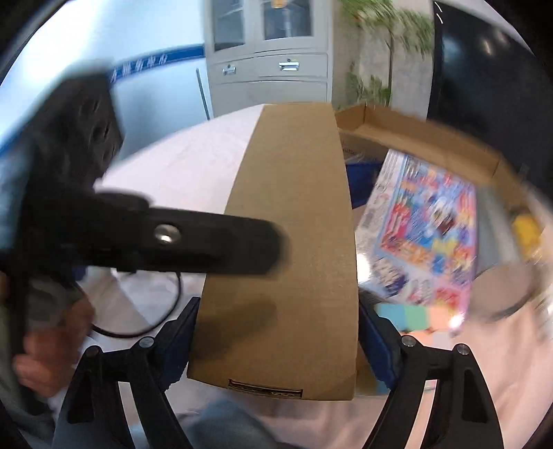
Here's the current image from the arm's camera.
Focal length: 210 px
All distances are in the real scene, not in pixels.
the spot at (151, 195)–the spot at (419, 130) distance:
624 millimetres
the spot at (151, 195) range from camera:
329 millimetres
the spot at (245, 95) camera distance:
1022 millimetres
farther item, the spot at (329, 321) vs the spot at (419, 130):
the spot at (419, 130)
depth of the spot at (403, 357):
61 millimetres
